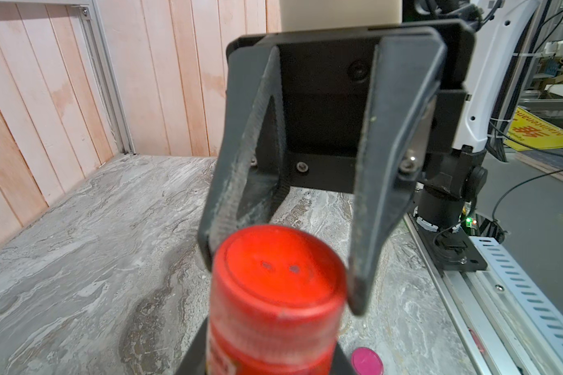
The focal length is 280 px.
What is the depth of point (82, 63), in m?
0.652
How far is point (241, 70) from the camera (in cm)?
10.0
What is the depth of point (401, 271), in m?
0.399
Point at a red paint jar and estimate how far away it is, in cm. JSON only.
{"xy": [279, 274], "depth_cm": 6.2}
